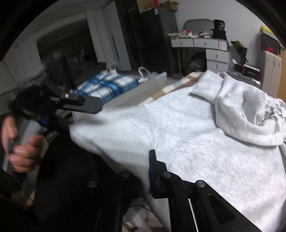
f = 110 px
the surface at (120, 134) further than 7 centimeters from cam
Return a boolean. true
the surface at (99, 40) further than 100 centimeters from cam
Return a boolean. true
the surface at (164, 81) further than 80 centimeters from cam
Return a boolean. false
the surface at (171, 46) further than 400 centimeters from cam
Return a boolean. false
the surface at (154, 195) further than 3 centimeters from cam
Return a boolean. true
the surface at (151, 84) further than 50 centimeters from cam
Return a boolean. false
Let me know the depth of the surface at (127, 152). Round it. 14 centimeters
